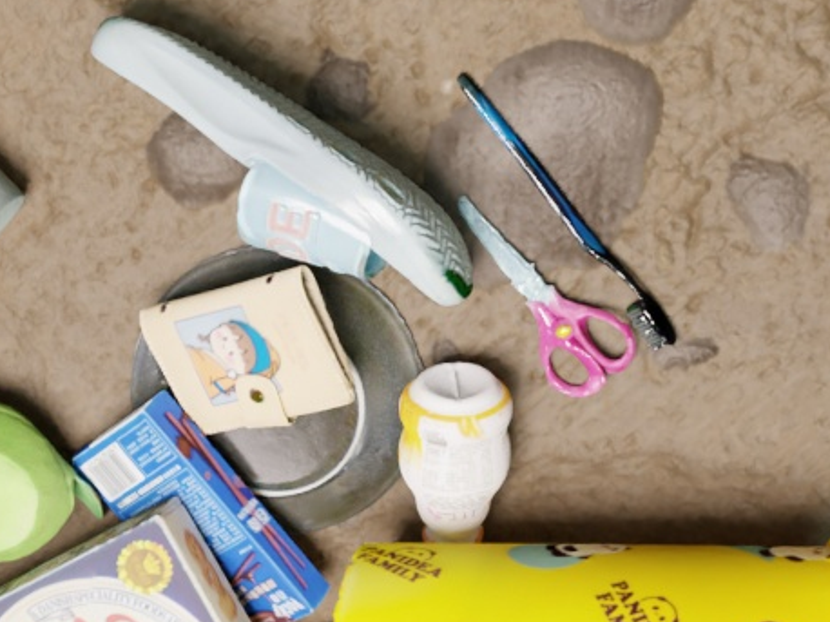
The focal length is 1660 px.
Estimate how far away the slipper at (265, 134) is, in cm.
89.4
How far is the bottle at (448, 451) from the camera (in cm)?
94.9
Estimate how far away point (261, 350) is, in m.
0.923
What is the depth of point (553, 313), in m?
0.919
